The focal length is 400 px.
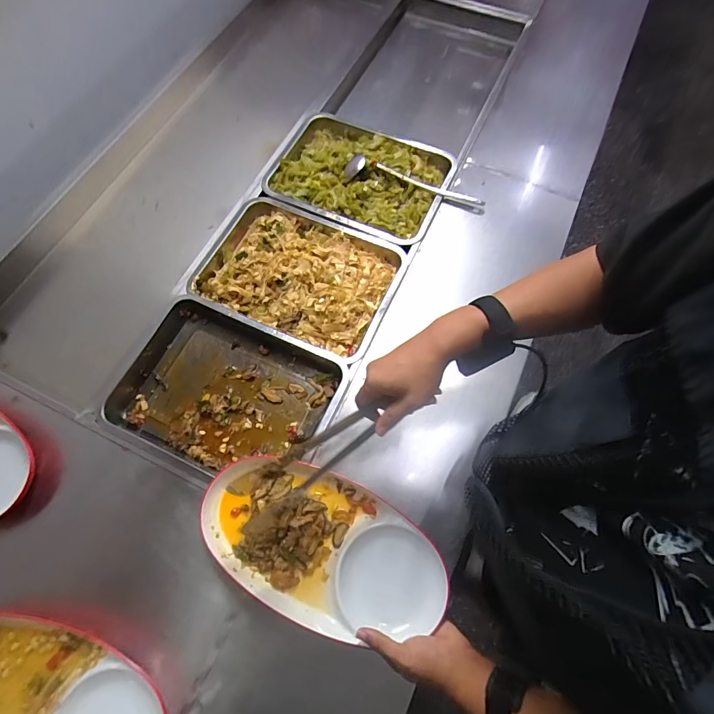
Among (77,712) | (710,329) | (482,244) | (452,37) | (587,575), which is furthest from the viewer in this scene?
(452,37)

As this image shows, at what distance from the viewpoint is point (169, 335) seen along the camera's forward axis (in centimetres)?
73.0

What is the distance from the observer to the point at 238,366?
719 mm

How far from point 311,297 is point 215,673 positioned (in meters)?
0.56

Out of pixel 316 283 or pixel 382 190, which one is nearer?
pixel 316 283

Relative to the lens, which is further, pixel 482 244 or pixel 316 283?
pixel 482 244

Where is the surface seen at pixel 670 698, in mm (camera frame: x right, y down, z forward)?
(153, 166, 195)

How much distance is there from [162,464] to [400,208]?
2.147ft

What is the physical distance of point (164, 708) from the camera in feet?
1.61

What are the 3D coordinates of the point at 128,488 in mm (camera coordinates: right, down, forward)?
(-347, 200, 609)

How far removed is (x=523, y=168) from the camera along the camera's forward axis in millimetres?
1265

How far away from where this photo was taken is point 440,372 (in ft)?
1.46

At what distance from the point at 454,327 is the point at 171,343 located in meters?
0.53

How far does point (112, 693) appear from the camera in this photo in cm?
48.9

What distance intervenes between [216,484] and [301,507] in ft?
0.44

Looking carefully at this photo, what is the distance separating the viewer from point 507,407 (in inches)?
26.03

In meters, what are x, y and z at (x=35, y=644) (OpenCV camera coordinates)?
(-0.423, 0.377, 0.526)

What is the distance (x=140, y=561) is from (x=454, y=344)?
1.763 feet

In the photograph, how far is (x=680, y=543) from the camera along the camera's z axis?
251mm

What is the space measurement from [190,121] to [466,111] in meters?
0.70

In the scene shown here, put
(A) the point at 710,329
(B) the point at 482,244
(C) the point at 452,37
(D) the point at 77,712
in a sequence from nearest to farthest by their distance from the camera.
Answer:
(A) the point at 710,329
(D) the point at 77,712
(B) the point at 482,244
(C) the point at 452,37

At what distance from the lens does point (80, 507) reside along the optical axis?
0.60 meters
